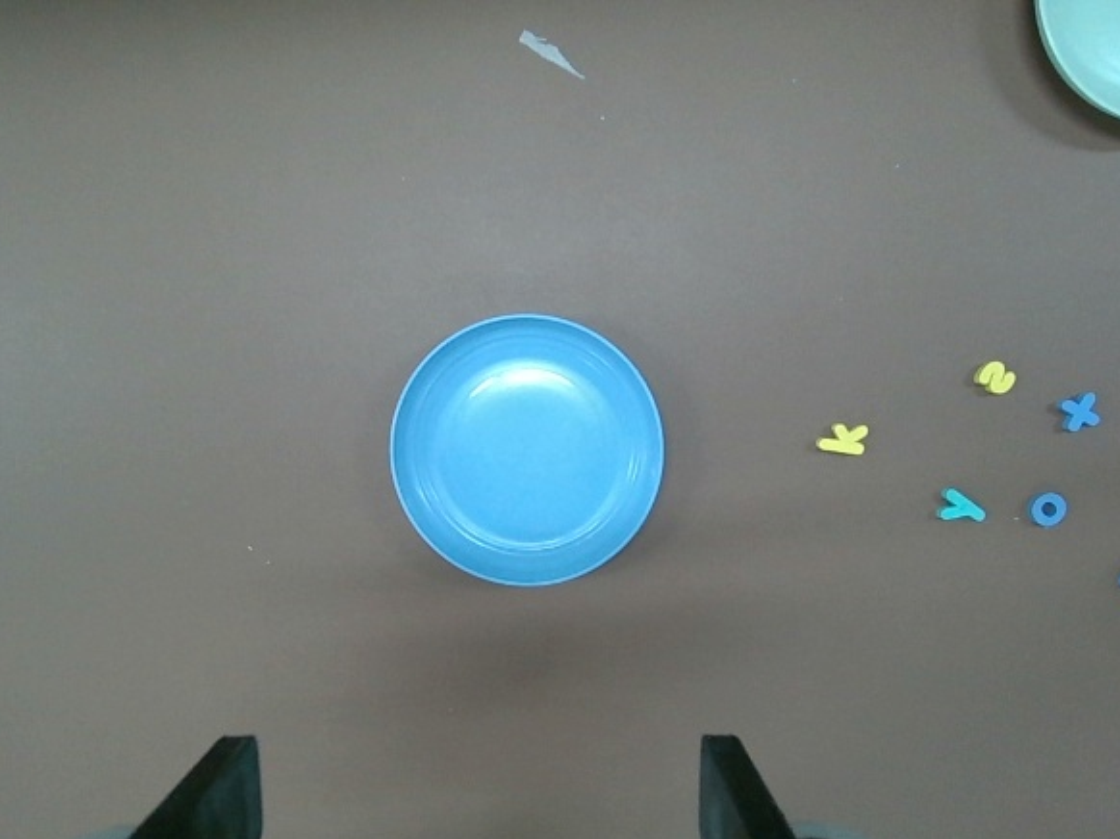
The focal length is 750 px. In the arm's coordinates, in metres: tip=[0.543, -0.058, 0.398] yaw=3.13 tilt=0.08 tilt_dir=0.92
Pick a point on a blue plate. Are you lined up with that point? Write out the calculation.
Blue plate: at (528, 449)
Spot straight below the gripper: (541, 472)
Error right in the picture ~ -0.009 m
Error up in the picture ~ 0.017 m
Picture right, in the arm's axes = (cos(yaw), sin(yaw)) = (cos(3.13), sin(3.13)) = (-1.000, 0.012)
Picture up, in the arm's axes = (-sin(yaw), cos(yaw)) = (-0.012, -1.000)
Move = error right * picture right + error up * picture up = -0.009 * (-1.000, 0.012) + 0.017 * (-0.012, -1.000) = (0.009, -0.017) m
Target = tip + move = (0.543, -0.058) + (0.009, -0.017) = (0.552, -0.075) m
Length of the move = sqrt(0.009**2 + (-0.017)**2) = 0.019 m
Lined up (within 0.02 m)? 0.019 < 0.02, so yes
